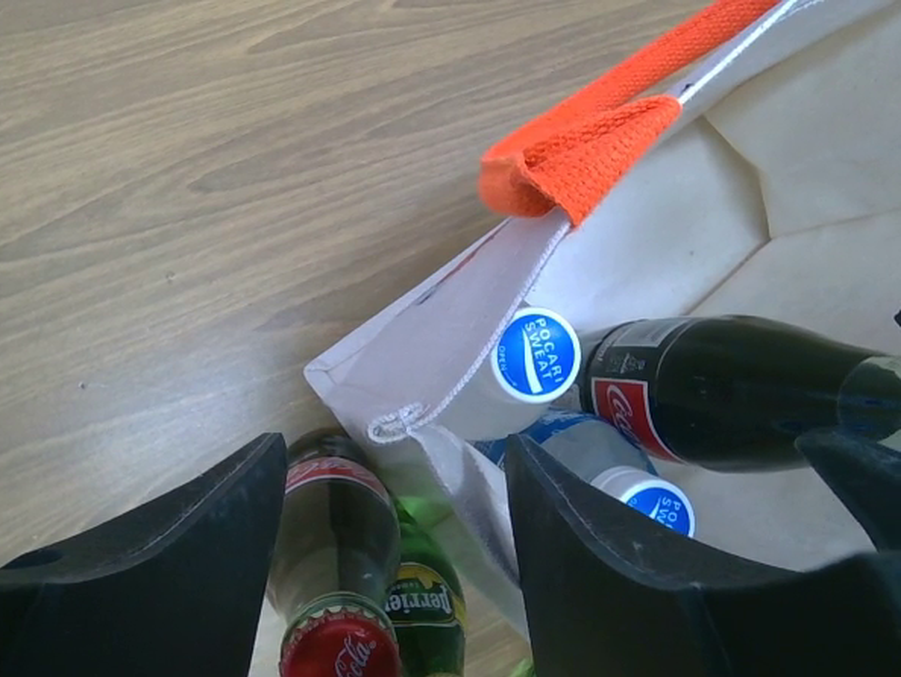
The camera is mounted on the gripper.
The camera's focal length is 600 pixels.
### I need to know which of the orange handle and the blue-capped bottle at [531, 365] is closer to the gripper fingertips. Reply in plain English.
The jaws are nearer to one of the orange handle and the blue-capped bottle at [531, 365], namely the blue-capped bottle.

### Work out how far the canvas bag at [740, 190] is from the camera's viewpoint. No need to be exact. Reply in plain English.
The estimated depth of the canvas bag from the camera is 414 millimeters.

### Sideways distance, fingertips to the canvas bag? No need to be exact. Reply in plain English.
Taken left-right from the claw, the canvas bag is located 232 millimeters right.

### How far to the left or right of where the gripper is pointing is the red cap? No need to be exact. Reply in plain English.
To be in line with the red cap, the fingertips should slide 11 millimeters left.

